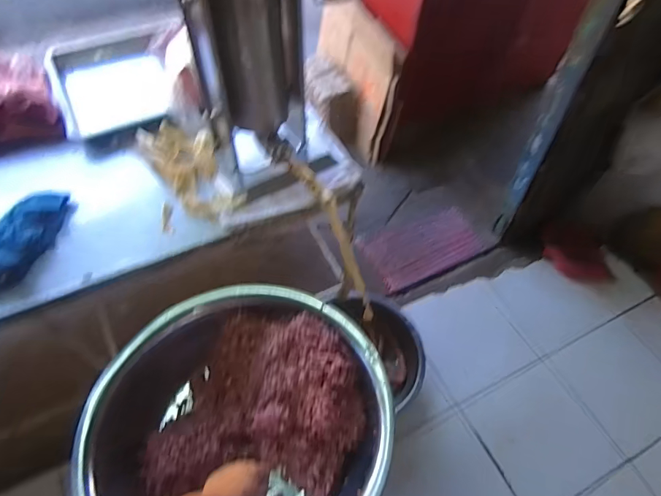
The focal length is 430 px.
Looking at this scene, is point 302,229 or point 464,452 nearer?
point 464,452

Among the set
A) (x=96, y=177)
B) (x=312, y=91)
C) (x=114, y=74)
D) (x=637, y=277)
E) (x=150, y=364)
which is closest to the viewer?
(x=150, y=364)

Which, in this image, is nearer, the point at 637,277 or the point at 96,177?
the point at 96,177

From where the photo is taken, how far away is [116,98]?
120.2 centimetres

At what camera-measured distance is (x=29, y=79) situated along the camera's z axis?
46.25 inches

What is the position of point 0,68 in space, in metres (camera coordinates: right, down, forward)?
(-0.836, -0.452, 1.172)

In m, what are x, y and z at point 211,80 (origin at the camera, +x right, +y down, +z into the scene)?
(-0.240, -0.338, 0.922)

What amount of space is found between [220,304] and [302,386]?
0.277 metres

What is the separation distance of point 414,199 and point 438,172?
0.208 metres

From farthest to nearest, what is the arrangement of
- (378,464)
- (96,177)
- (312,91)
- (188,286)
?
(312,91)
(188,286)
(96,177)
(378,464)

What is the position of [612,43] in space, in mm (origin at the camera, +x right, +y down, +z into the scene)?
(690, -495, 1062)

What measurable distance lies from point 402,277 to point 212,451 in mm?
1055

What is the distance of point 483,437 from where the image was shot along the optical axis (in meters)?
1.332

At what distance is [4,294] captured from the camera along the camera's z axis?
889mm

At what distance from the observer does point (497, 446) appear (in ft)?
4.334

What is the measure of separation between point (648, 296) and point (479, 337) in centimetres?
69.0

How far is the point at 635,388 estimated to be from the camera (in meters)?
1.469

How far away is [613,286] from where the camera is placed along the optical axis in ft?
5.424

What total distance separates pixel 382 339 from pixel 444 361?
0.768ft

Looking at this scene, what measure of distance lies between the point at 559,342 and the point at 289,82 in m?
1.301

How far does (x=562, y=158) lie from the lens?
1368mm

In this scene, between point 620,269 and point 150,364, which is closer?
point 150,364

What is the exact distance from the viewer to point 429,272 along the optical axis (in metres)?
1.752
